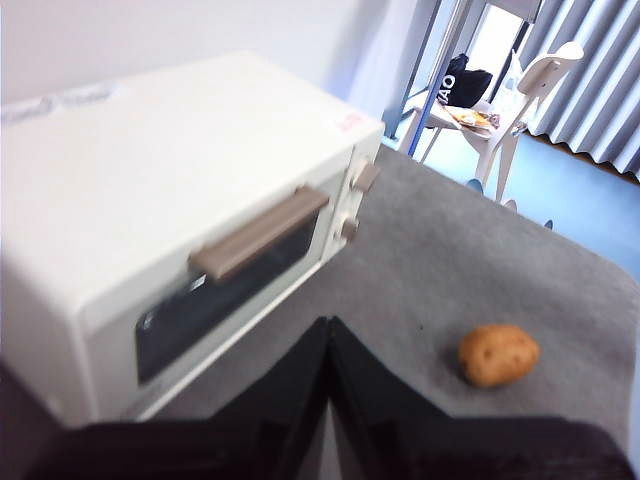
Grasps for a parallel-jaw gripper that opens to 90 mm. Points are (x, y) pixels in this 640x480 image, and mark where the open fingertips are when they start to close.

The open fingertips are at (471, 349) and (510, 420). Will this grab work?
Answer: No

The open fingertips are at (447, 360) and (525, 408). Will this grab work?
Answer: No

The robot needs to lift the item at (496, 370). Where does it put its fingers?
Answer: [[468, 328], [521, 389]]

